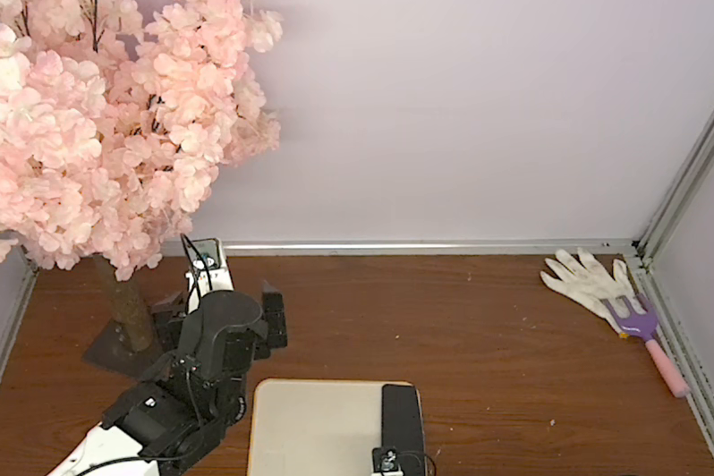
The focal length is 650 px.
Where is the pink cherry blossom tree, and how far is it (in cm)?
(56, 92), 55.8 cm
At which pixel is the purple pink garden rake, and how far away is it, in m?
(641, 322), 1.111 m
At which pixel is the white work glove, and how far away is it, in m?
(581, 281), 1.179 m
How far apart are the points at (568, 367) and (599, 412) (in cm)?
9.5
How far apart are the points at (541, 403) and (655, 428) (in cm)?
17.0
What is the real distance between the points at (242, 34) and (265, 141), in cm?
17.7
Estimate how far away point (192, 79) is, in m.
0.719
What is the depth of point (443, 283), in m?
1.190
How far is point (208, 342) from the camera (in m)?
0.537
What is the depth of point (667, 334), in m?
1.135
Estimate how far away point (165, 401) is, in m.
0.563
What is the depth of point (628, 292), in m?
1.161
